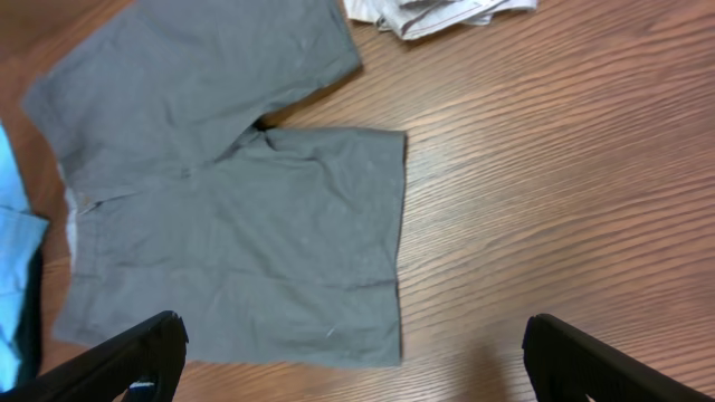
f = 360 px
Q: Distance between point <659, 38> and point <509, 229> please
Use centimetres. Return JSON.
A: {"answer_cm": 24.8}
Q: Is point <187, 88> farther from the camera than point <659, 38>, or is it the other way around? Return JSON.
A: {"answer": "point <187, 88>"}
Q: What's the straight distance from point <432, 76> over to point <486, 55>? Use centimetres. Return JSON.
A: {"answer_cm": 6.4}
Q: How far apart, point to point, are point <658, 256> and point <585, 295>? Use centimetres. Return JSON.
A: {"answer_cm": 7.8}
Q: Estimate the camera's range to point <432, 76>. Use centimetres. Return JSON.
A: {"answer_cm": 43.2}
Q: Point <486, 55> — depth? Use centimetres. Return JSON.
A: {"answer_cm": 41.6}
